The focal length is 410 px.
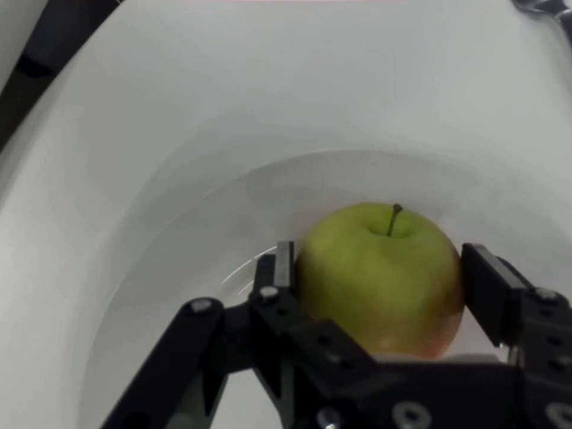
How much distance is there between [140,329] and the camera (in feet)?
0.680

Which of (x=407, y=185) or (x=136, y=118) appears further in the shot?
(x=136, y=118)

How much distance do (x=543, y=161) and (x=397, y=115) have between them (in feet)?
0.252

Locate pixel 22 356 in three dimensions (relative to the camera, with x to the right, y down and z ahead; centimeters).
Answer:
(-14.6, 7.9, 23.1)

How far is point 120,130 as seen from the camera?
0.231 meters

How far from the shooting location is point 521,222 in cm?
20.2

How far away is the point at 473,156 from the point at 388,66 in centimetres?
6.5

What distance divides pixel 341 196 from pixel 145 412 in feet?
0.443

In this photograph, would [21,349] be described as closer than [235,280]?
No

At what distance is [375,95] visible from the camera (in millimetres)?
214

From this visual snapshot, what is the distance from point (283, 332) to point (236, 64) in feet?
0.557

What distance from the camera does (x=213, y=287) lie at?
0.209m

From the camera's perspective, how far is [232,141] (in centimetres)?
22.3

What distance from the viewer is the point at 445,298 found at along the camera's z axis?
144 mm

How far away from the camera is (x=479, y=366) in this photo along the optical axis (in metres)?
0.087

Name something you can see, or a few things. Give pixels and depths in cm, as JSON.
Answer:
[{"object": "apple", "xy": [381, 280], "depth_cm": 13.9}]

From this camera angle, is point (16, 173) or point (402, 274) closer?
point (402, 274)

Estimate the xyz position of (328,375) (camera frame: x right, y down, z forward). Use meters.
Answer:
(0.008, 0.032, 0.081)
